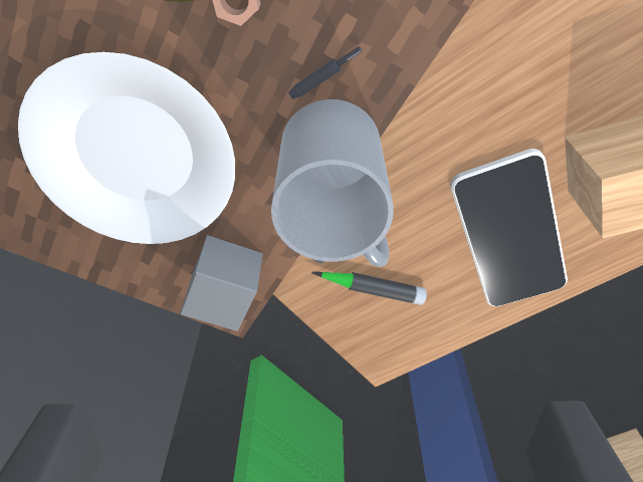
What's the camera's distance to pixel (36, 335) (centimetres)? Roughly is fine. -> 65 cm
What's the camera's distance to the phone near (511, 227) (centimetres)? Roughly is fine. -> 41 cm
What's the camera's distance to the cube near (222, 283) (centimetres)? Roughly is fine. -> 39 cm
